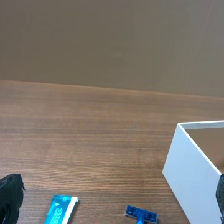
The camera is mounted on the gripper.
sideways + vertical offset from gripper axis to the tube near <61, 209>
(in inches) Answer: 2.9 inches to the left and 5.7 inches down, then it's aligned.
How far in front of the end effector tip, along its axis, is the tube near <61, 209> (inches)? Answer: Roughly 3.9 inches ahead of the tips.
